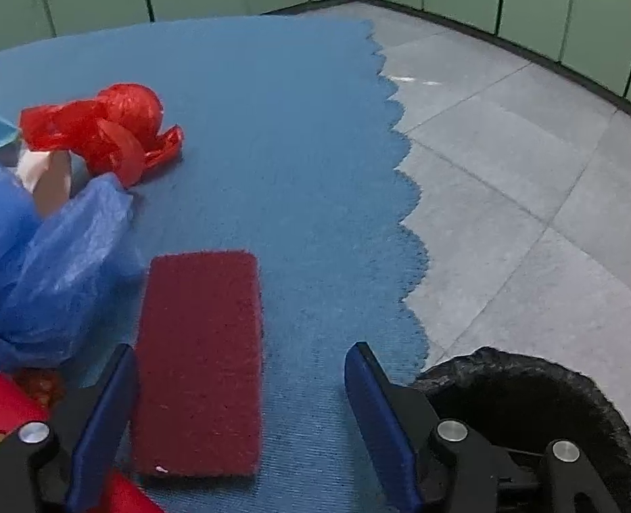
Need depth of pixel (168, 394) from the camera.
11.4cm
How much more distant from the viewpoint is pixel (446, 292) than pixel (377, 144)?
56.8cm
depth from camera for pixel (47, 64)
33.9cm
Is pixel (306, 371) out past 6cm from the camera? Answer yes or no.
yes
